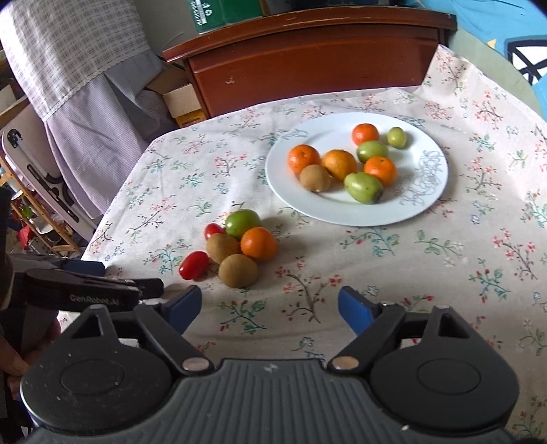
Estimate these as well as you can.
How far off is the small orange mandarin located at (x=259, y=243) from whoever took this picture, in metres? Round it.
Roughly 0.20 m.
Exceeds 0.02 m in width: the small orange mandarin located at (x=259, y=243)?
Yes.
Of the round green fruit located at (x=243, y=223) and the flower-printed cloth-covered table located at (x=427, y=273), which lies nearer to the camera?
The closer one is the flower-printed cloth-covered table.
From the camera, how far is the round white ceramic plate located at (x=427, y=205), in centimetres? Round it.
It's roughly 20 cm from the lens.
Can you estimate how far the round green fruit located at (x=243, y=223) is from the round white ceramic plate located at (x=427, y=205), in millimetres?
It comes to 167 mm.
